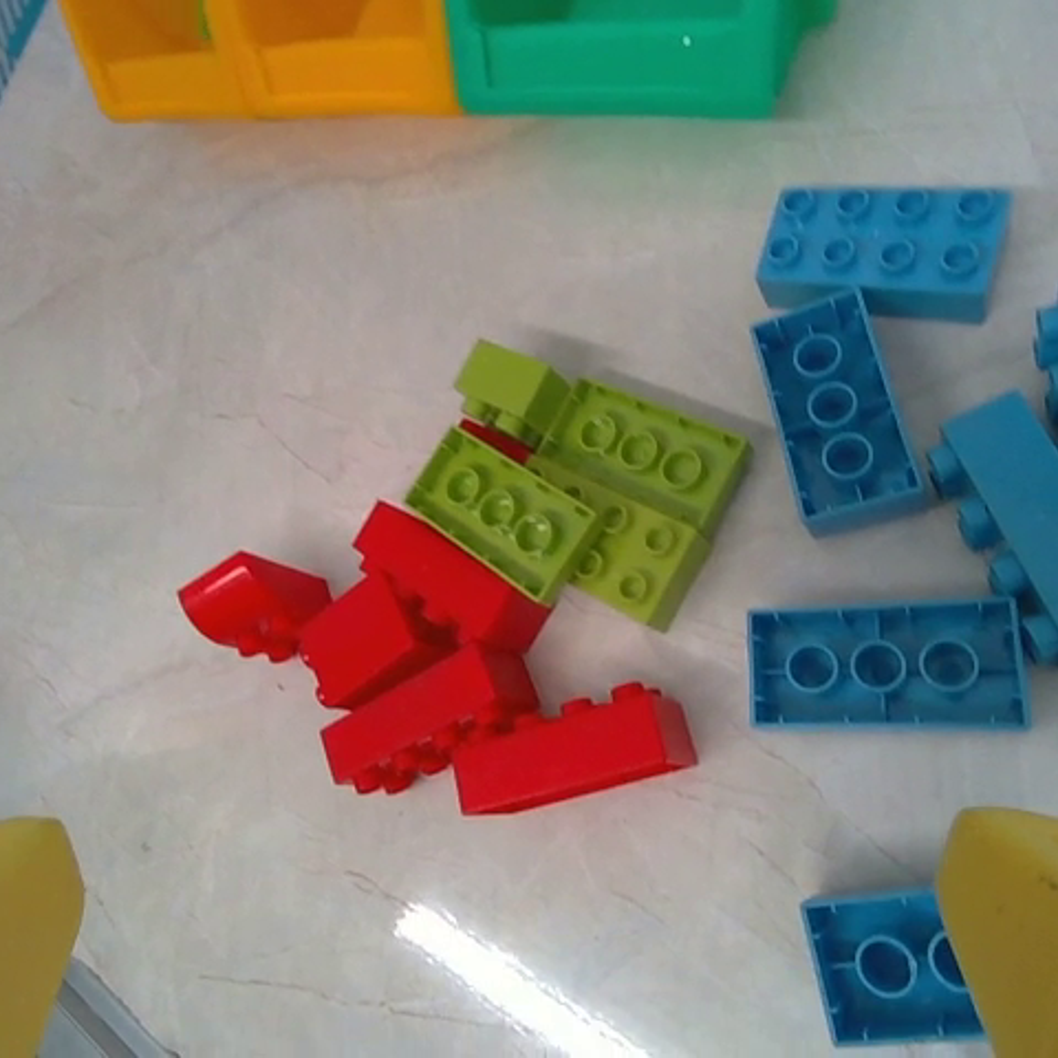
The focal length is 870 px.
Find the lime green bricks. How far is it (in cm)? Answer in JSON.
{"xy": [602, 497], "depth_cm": 26.9}
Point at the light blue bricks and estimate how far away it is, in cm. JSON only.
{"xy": [889, 662], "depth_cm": 22.0}
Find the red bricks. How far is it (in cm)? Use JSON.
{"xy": [437, 662], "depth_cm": 28.4}
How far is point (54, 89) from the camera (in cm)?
55.6
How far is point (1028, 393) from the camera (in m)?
0.236
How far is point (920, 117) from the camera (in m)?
0.272
